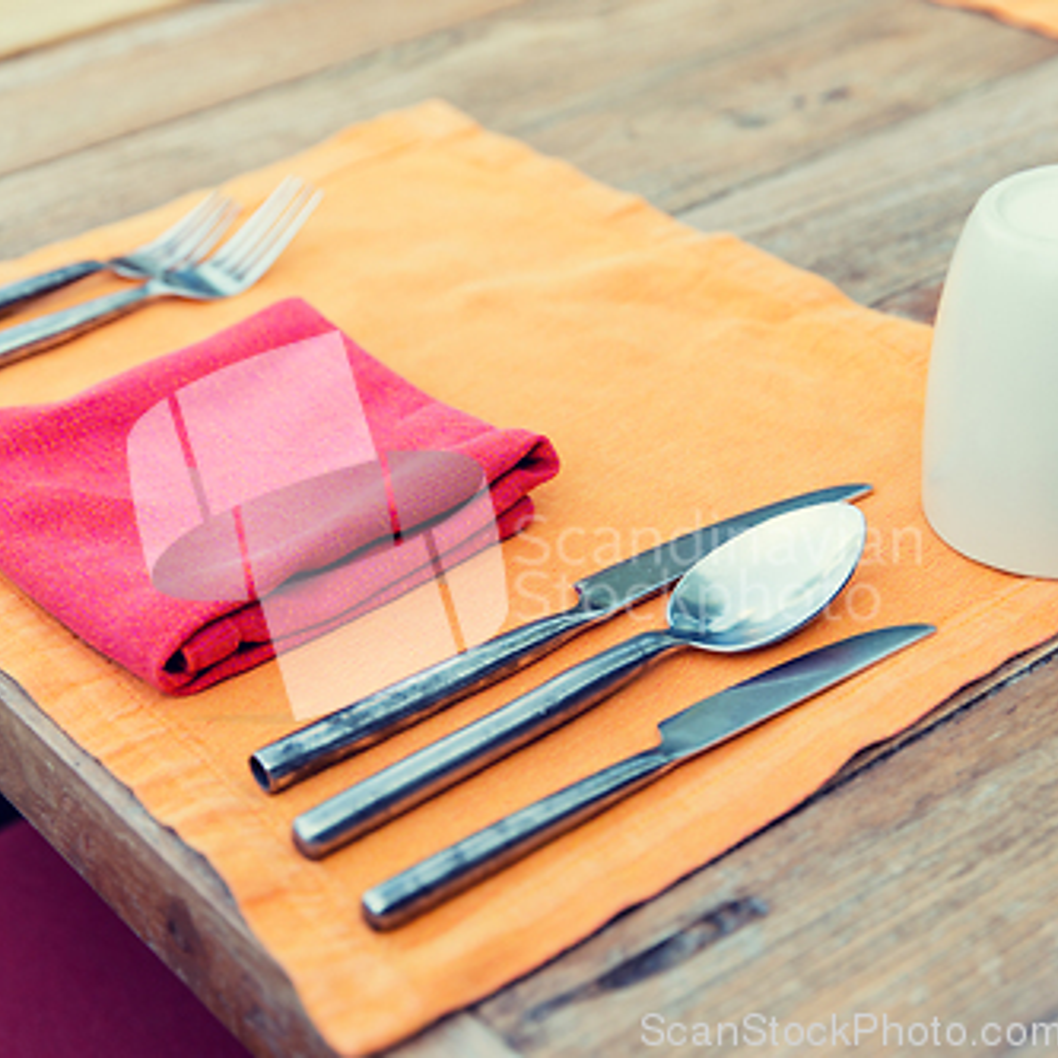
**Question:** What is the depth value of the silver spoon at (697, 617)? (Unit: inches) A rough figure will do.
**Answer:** Close to 25 inches.

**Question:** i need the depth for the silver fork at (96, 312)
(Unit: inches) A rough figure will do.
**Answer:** It's 32 inches away.

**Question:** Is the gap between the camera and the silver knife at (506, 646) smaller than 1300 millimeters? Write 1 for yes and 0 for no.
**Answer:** 1

